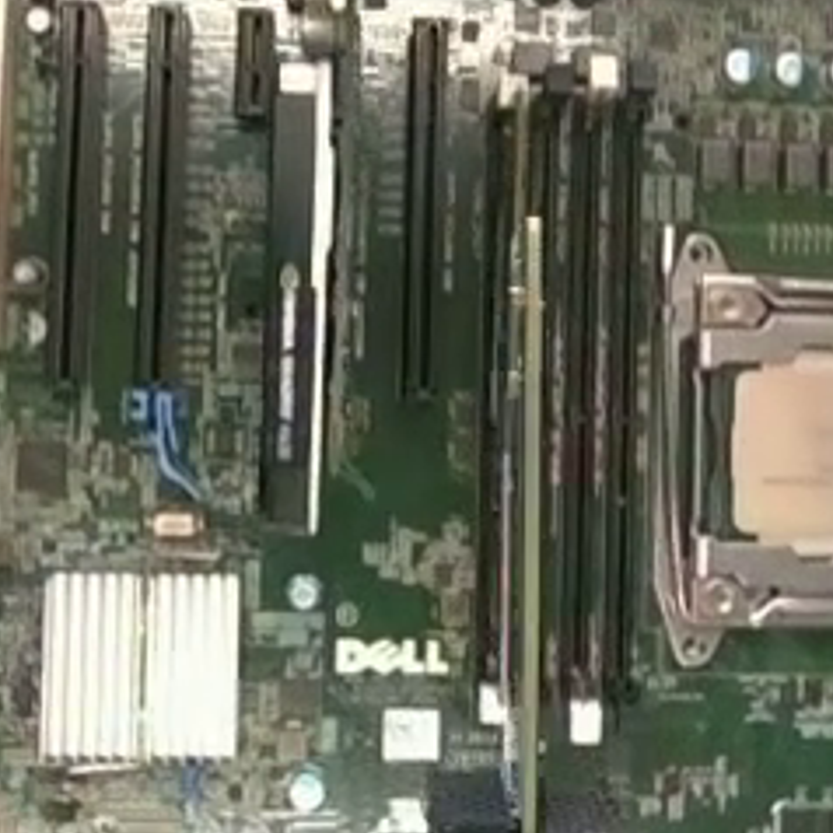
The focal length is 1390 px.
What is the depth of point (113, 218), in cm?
32.6
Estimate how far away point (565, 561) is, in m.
0.327
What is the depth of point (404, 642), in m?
0.327
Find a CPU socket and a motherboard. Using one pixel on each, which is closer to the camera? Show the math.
CPU socket: at (810, 505), depth ≈ 32.9 cm
Motherboard: at (299, 425), depth ≈ 25.9 cm
Compare the depths: 25.9 < 32.9
Closer to the camera: motherboard
